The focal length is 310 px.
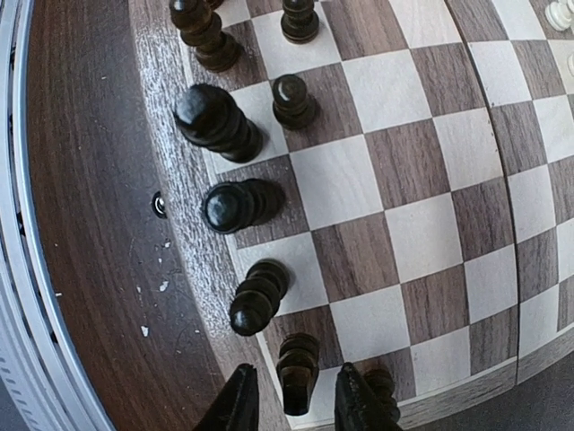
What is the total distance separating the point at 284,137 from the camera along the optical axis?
0.113 m

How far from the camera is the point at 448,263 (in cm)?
11.3

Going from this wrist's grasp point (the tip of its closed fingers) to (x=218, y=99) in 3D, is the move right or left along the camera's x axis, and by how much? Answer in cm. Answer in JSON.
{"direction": "left", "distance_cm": 1.8}

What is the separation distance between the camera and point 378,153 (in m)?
0.112

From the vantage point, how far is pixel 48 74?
14.1 centimetres

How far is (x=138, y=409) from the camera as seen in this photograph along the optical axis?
15.7 centimetres

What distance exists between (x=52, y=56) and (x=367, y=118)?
201 mm

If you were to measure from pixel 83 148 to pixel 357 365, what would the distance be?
18.1 centimetres

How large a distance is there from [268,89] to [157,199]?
0.077m

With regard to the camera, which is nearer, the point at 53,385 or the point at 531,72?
the point at 531,72

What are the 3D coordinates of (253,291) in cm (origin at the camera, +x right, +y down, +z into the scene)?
(-1.1, 2.3, 8.7)

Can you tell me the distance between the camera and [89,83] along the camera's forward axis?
0.459ft

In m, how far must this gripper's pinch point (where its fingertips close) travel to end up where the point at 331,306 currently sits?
0.034

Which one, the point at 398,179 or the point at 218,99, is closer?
the point at 218,99

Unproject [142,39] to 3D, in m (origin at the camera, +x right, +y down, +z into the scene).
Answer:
(-0.069, -0.080, 0.113)

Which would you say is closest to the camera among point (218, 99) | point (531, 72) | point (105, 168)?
point (218, 99)

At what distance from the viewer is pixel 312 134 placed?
0.113 m

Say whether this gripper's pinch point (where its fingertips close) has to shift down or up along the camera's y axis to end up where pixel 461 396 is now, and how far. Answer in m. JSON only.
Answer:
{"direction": "down", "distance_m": 0.038}

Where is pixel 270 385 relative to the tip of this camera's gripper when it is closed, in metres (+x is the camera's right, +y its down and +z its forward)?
(-0.011, 0.023, 0.030)

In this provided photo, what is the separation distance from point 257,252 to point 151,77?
8.9 centimetres

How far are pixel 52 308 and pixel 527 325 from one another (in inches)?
11.04

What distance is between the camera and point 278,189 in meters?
0.115

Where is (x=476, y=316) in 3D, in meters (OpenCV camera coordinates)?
(0.083, 0.046, 0.115)

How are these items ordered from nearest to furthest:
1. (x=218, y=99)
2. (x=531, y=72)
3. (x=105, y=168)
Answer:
(x=218, y=99), (x=531, y=72), (x=105, y=168)

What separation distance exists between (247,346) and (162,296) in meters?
0.057

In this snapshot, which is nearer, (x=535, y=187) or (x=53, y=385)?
(x=535, y=187)

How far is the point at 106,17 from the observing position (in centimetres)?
13.6
